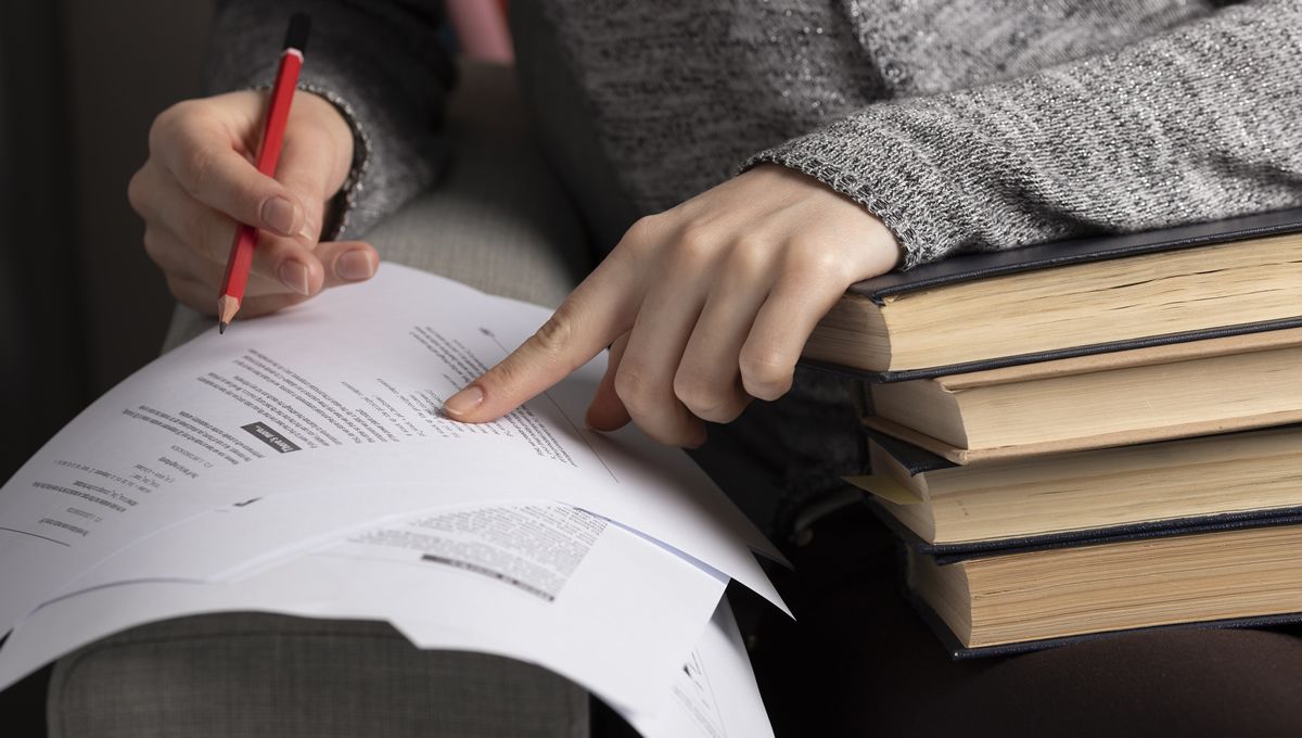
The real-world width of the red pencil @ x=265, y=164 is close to 0.3 inches.
